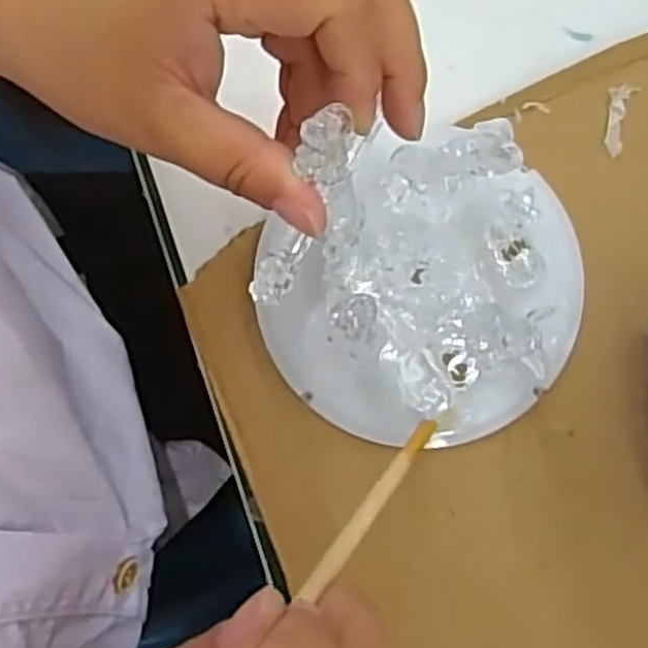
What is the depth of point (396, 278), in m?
0.314
